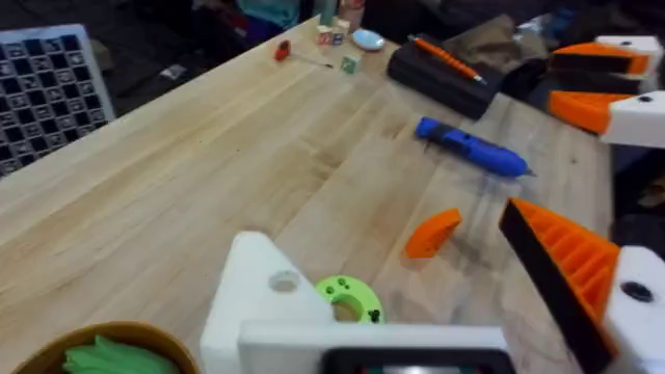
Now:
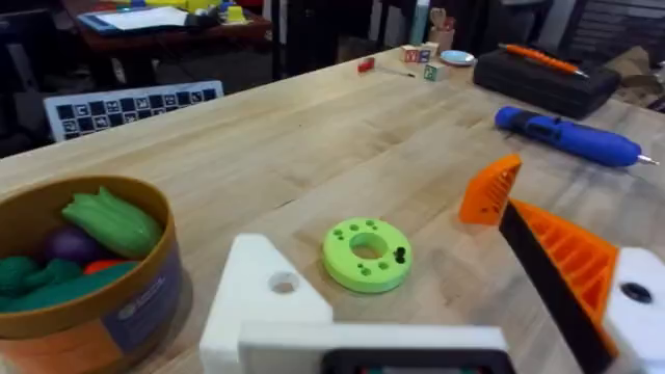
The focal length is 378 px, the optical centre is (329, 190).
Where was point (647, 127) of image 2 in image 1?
[523, 125]
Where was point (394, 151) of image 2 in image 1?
[337, 177]
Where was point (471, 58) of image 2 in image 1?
[381, 42]
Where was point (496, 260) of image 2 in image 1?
[439, 294]
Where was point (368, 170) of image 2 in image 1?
[320, 207]
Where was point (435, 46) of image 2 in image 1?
[347, 25]
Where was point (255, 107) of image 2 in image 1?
[180, 125]
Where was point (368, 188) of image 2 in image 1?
[325, 230]
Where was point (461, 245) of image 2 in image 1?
[412, 283]
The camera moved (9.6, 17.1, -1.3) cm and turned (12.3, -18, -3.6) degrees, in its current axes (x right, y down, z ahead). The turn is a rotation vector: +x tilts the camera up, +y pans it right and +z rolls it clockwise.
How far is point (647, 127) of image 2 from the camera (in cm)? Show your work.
In image 1: (523, 125)
Lens distortion: small
Without the rotation = (523, 125) rotated by (-12.3, 18, 3.6) degrees = (708, 221)
Parallax in y = 221 - 127 = 94 px
Pixels from centre = 221 - 190 = 31 px
Depth = (focal length × move down - pixels from centre × move ahead) / parallax = (378 × 17.1 - 31 × (-1.3)) / 94 = (6463.8 - (-40.3)) / 94 = 6504.1 / 94 = 69.2 cm
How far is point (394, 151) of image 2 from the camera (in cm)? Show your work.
In image 1: (337, 177)
Lens distortion: small
Without the rotation = (337, 177) rotated by (-12.3, 18, 3.6) degrees = (461, 266)
Parallax in y = 266 - 151 = 115 px
Pixels from centre = 266 - 190 = 76 px
Depth = (focal length × move down - pixels from centre × move ahead) / parallax = (378 × 17.1 - 76 × (-1.3)) / 115 = (6463.8 - (-98.8)) / 115 = 6562.6 / 115 = 57.1 cm
